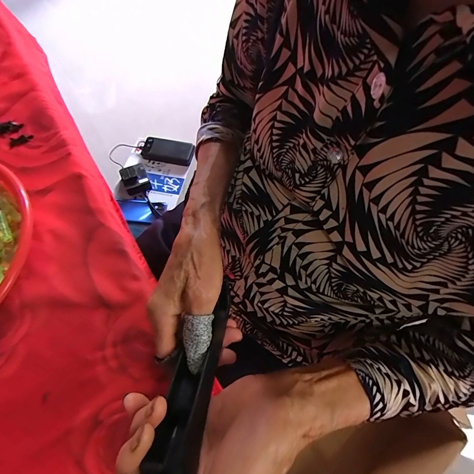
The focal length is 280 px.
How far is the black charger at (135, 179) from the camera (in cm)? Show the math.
Edges: (130, 166), (141, 194)
Real size ≈ 8.7 cm
Size in pixels = √((141 − 130)² + (194 − 166)²) = 30 px
Depth = focal length × real size ÷ size in pixels = 280 × 8.7 ÷ 30 = 81.2 cm
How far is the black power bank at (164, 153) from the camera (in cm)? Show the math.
Edges: (141, 147), (193, 156)
Real size ≈ 16.1 cm
Size in pixels = √((193 − 141)² + (156 − 147)²) = 53 px
Depth = focal length × real size ÷ size in pixels = 280 × 16.1 ÷ 53 = 85.1 cm
